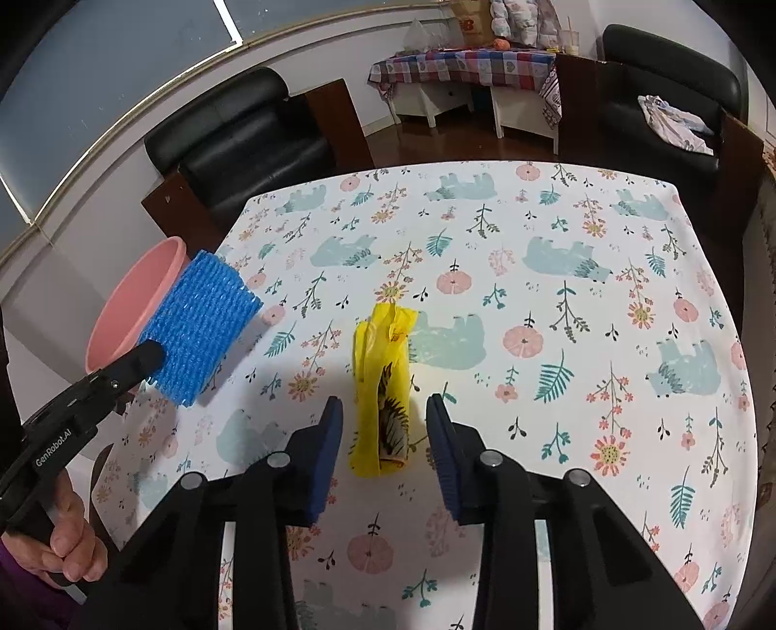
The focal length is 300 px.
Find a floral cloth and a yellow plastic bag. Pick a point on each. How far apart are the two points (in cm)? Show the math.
Floral cloth: pixel (575, 329), depth ≈ 14.8 cm
Yellow plastic bag: pixel (381, 357), depth ≈ 13.9 cm
Offset across the image ≈ 11.3 cm
Depth offset = 14.8 − 13.9 = 0.9 cm
Distance = √(offset across the image² + depth offset²) = √(11.3² + 0.9²) = 11.3 cm
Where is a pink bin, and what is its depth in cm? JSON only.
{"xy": [146, 283], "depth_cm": 35.9}
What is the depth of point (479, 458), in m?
0.078
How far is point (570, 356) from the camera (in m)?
0.141
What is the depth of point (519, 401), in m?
0.137
